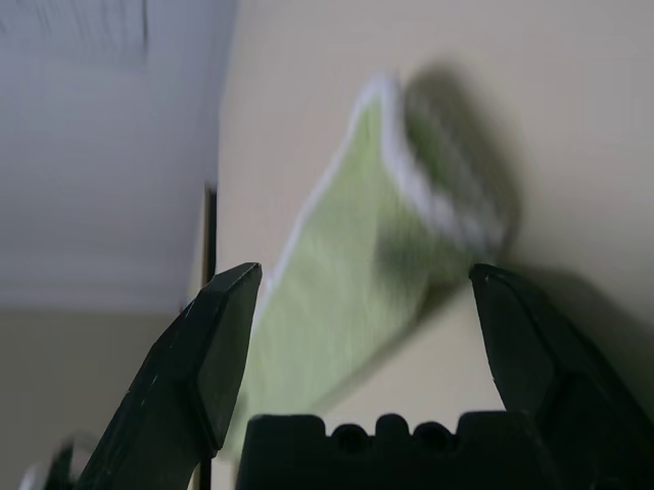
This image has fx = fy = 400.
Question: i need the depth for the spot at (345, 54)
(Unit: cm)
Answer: approx. 27 cm

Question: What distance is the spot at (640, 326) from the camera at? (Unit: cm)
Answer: approx. 8 cm

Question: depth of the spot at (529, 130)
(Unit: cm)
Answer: approx. 12 cm

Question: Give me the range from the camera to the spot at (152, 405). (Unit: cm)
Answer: approx. 7 cm

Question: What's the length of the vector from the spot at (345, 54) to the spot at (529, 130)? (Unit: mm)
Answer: approx. 186 mm

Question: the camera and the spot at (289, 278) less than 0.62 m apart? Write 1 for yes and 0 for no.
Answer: 1

